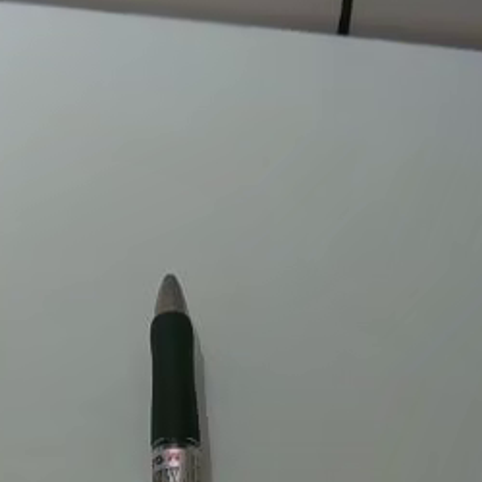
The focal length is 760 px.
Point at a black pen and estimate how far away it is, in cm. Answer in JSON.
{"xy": [172, 336], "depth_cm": 21.0}
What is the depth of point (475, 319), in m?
0.23
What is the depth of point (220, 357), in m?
0.23
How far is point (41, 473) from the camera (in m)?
0.20
